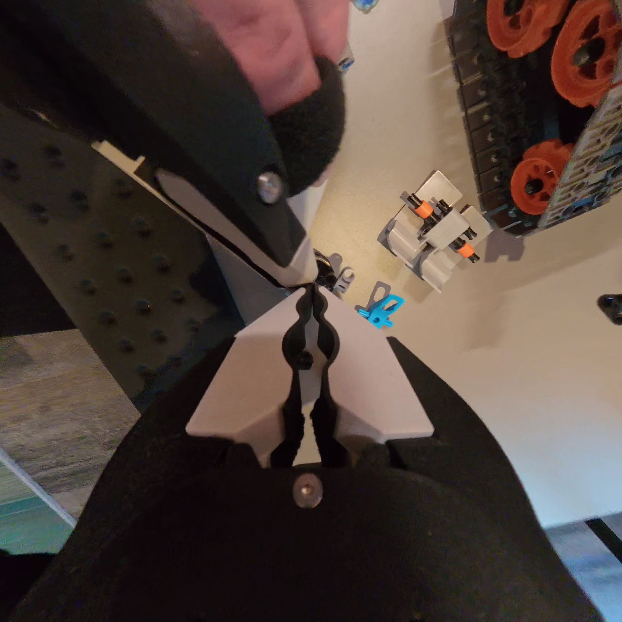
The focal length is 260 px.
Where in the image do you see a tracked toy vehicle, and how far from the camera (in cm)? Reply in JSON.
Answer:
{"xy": [552, 111], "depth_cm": 14.7}

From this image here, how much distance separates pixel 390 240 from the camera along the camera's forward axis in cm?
16.2

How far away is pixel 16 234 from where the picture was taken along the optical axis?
14.7 cm

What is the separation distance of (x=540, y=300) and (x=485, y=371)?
0.068 meters

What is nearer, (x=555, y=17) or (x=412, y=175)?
(x=555, y=17)

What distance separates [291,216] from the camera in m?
0.077

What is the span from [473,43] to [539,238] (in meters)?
0.123

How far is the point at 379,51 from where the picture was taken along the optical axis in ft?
0.454

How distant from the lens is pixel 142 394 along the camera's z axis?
19.1cm

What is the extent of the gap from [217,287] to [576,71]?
0.654 feet

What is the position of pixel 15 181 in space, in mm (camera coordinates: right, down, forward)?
(-155, -68, 137)

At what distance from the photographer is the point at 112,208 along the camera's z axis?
5.70 inches

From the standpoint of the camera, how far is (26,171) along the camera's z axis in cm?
13.6

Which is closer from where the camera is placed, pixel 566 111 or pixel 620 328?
pixel 566 111

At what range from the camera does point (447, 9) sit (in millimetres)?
133

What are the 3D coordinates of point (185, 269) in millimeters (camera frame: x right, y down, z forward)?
(-78, -26, 161)

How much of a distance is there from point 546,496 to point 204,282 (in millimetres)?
411

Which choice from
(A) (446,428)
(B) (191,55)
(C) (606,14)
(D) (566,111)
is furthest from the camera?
(D) (566,111)

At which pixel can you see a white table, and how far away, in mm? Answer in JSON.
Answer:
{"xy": [504, 387], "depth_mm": 226}
